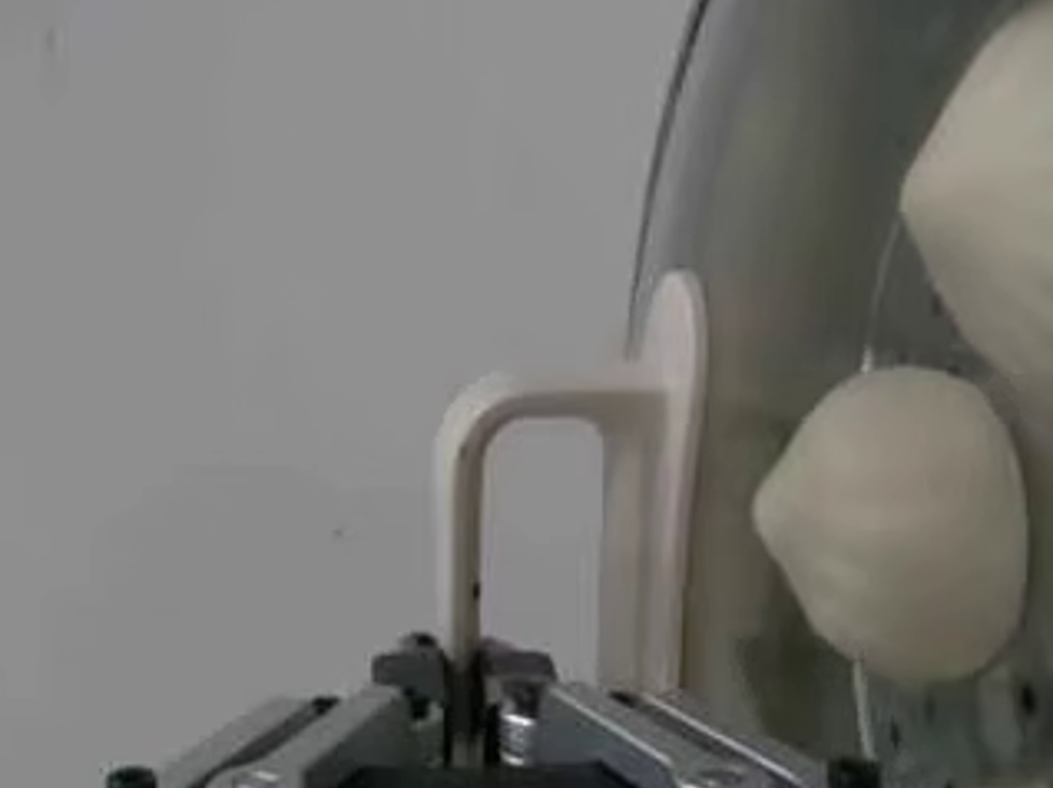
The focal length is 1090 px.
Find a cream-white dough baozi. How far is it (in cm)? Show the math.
Location: (889, 508)
Opposite edges: (831, 392), (985, 663)
Size in the image = √((985 − 831)² + (663 − 392)²) = 312 px
Physical size ≈ 7.2 cm
Distance = focal length × physical size ÷ size in the image = 1090 × 7.2 ÷ 312 = 25.2 cm
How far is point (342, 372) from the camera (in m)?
0.525
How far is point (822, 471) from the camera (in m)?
0.266
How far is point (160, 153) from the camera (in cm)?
51.0
